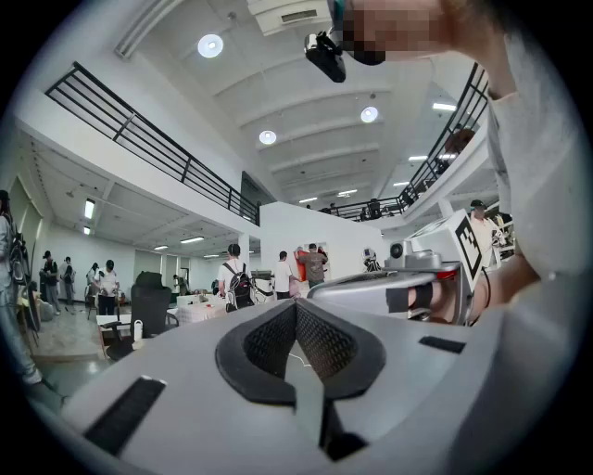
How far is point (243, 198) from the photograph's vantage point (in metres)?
4.41

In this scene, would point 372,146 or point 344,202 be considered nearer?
point 372,146

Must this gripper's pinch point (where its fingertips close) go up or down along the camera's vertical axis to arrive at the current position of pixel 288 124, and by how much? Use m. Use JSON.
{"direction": "up", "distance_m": 3.882}

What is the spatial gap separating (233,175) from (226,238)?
221.1 centimetres

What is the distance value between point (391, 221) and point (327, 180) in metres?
3.78

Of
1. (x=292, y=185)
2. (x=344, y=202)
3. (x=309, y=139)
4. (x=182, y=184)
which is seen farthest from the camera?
(x=344, y=202)

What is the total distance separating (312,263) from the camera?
3.19 metres

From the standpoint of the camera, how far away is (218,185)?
328.9cm

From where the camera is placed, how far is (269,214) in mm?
4835

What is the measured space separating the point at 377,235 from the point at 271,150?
4993 mm

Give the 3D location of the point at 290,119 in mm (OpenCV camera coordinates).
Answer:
(-125, -3912, 3981)

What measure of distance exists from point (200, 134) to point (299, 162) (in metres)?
4.13

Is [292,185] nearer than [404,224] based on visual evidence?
No

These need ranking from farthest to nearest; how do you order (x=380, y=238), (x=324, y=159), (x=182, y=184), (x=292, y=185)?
(x=292, y=185)
(x=324, y=159)
(x=380, y=238)
(x=182, y=184)

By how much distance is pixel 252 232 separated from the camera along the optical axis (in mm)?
4380

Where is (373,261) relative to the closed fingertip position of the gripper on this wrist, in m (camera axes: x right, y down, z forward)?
(2.121, 0.674, 3.301)

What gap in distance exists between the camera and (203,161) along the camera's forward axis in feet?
9.53

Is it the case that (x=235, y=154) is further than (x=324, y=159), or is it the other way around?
(x=324, y=159)

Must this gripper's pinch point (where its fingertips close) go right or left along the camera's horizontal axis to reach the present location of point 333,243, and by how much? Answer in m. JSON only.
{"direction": "right", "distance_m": 1.155}

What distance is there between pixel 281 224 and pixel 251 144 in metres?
3.38

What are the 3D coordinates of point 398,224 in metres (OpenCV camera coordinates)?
(4.491, -0.427, 5.183)

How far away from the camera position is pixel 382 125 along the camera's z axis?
408.5 cm

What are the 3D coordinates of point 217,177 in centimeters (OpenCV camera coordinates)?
(-201.1, -147.6, 325.4)

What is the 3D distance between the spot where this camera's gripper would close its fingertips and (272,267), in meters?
4.37

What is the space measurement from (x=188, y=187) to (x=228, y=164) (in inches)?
79.39

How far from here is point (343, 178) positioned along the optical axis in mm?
6965

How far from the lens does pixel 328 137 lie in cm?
475.6
